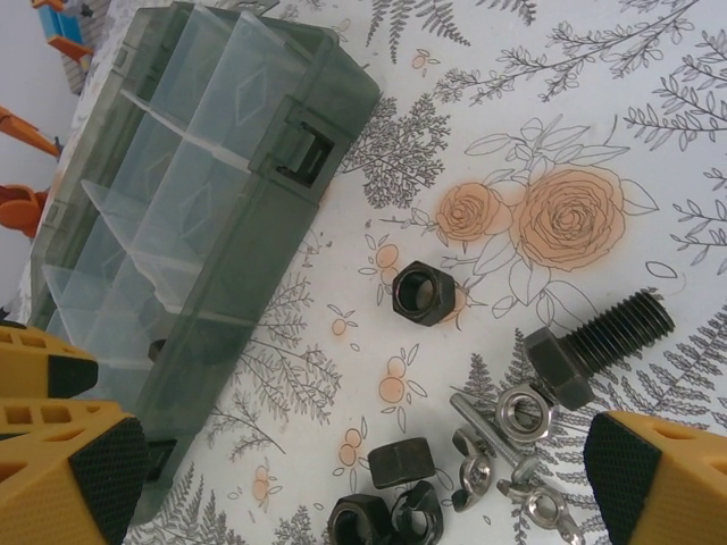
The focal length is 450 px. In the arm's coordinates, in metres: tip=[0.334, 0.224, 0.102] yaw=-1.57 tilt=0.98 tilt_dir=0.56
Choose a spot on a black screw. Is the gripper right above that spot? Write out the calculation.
Black screw: pixel (596, 341)
Where the gripper would land: (509, 428)
Error right in the picture ~ 0.032 m
Error up in the picture ~ 0.026 m
Picture right, in the arm's axes = (cos(yaw), sin(yaw)) = (cos(-1.57), sin(-1.57)) = (0.001, -1.000)
Picture up, in the arm's axes = (-sin(yaw), cos(yaw)) = (1.000, 0.001)
Move = error right * picture right + error up * picture up = 0.032 * (0.001, -1.000) + 0.026 * (1.000, 0.001) = (0.026, -0.032) m
New position = tip + move = (0.334, 0.224) + (0.026, -0.032) = (0.360, 0.192) m
Length of the move = sqrt(0.026**2 + (-0.032)**2) = 0.041 m
Lined up (within 0.02 m)? 0.041 >= 0.02, so no
